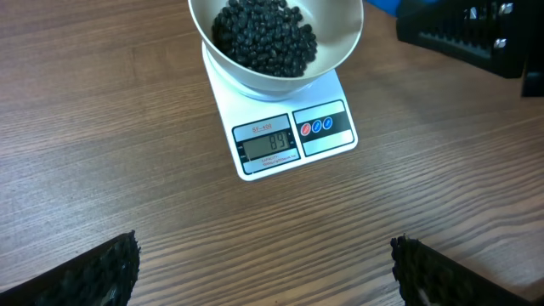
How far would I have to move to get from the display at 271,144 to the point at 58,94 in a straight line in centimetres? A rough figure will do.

24 cm.

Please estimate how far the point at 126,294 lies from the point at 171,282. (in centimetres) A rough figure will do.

22 cm.

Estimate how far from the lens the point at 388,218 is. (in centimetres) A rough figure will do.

34 cm.

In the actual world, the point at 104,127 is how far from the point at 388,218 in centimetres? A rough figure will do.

35 cm.

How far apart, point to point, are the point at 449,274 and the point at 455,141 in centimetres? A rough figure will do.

38 cm.

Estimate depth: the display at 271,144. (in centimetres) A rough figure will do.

31 cm.

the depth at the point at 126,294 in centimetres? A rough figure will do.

9 cm.

